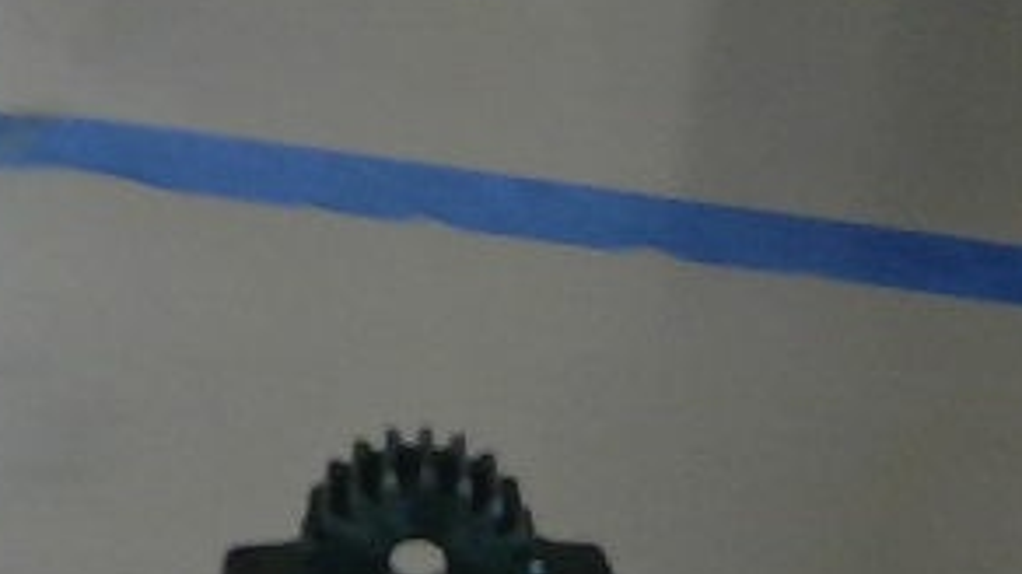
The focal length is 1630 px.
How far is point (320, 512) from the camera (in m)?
0.16
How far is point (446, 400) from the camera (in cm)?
26.6
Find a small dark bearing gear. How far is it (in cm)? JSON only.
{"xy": [418, 533], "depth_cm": 15.4}
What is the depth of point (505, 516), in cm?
15.4
